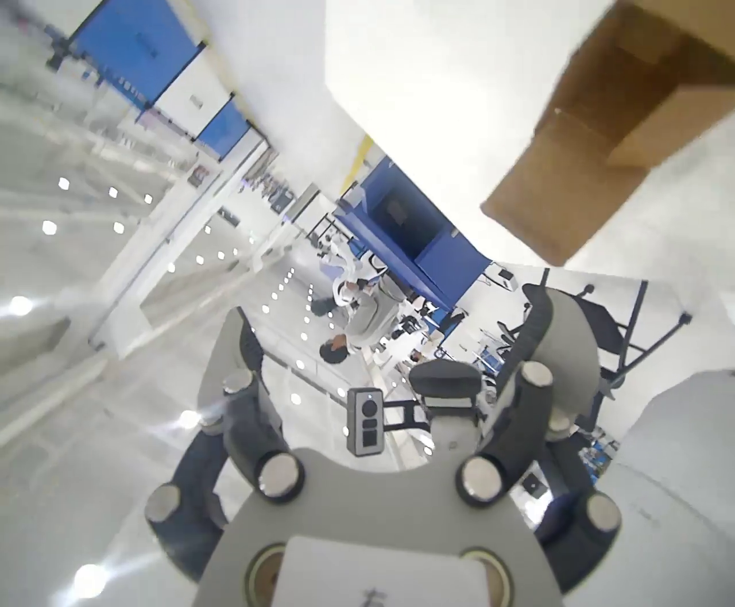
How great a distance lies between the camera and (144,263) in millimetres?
4396

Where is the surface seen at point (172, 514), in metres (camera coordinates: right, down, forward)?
(-0.048, 0.052, 0.059)

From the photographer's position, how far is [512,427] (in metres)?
0.068

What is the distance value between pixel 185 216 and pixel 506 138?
575.3 cm

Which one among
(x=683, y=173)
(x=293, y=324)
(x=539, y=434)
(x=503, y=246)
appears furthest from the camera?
(x=293, y=324)

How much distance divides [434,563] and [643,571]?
1.495ft

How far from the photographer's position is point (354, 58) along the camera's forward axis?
446 millimetres

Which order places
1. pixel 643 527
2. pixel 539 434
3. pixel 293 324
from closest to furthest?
pixel 539 434
pixel 643 527
pixel 293 324

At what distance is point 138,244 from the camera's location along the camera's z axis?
14.258 feet

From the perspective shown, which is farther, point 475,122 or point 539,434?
point 475,122

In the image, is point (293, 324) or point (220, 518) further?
point (293, 324)

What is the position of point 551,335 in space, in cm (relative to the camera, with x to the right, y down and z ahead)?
(5.1, 1.3, 8.0)

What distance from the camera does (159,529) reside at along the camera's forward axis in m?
0.056

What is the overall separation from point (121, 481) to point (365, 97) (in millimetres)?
4655

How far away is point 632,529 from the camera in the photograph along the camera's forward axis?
0.313m

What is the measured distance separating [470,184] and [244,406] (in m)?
0.539

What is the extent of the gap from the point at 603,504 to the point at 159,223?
5.944 metres

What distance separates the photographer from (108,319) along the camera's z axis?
4.178 meters

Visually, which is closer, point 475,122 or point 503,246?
point 475,122

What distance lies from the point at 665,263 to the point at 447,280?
2.822ft

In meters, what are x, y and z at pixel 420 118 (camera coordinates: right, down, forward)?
(0.073, -0.291, 0.459)

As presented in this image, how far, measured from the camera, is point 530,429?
0.066 metres

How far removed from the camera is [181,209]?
463.9 centimetres
